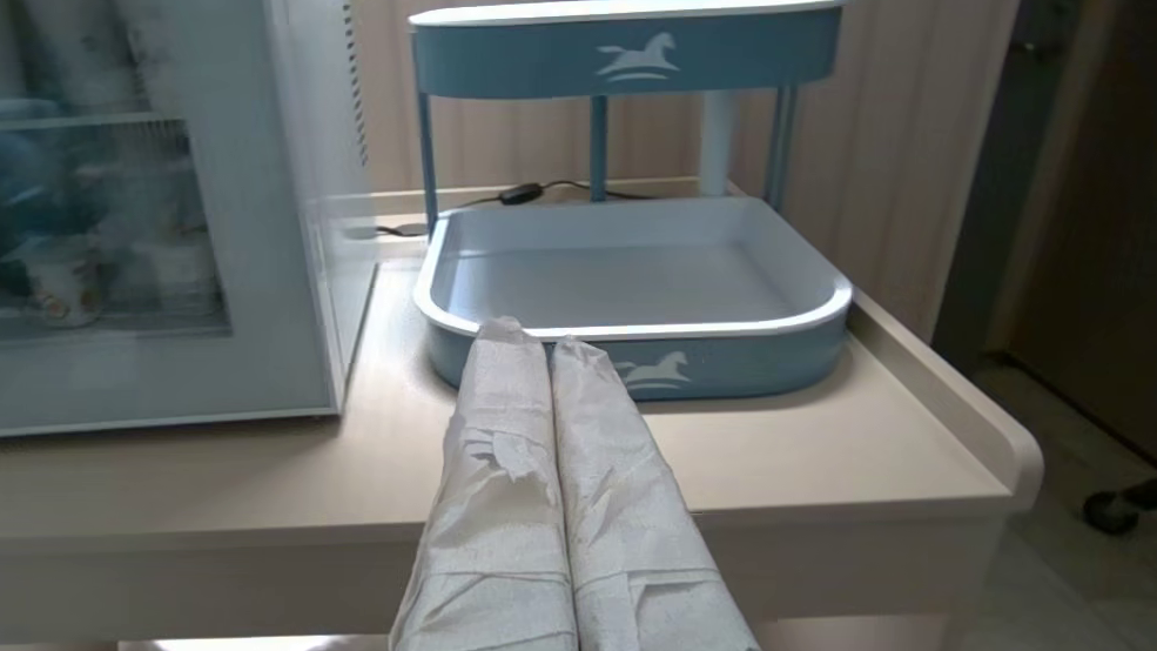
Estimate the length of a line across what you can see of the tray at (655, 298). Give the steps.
Actual span ≈ 33.0 cm
Opposite edges: (418, 307), (852, 292)
Span in the image = √((852 − 418)² + (307 − 292)²) = 434 px
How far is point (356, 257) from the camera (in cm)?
66.4
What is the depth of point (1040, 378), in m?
2.258
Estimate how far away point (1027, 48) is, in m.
1.874
